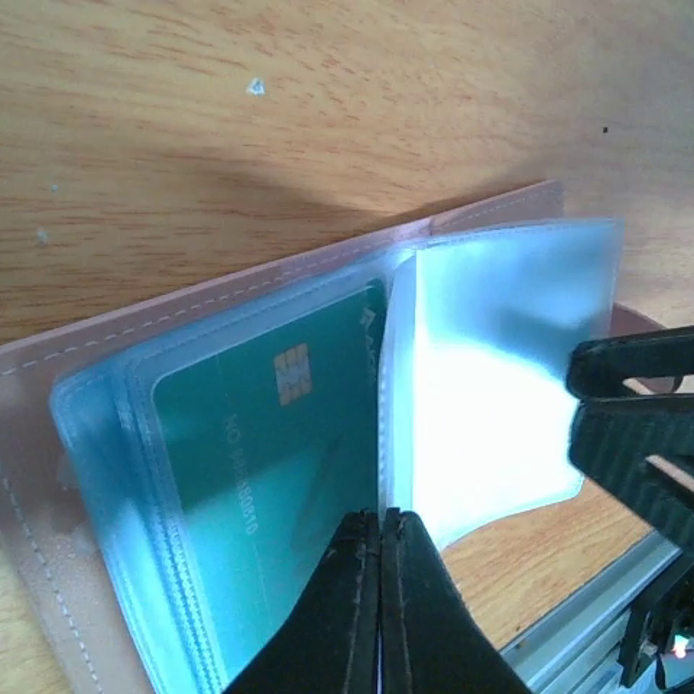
Q: Gripper aimed at the card holder near x=20, y=420, within 3 cm?
A: no
Q: How far forward until the jaws are level with the teal-green card near x=259, y=450?
A: about 2.2 cm
Q: In the tool frame, what's the up-or-down component of the offset to the teal-green card near x=259, y=450 from the tool axis?
A: 0.2 cm up
Q: Does the teal-green card near x=259, y=450 lie left or right of the jaws?
A: left
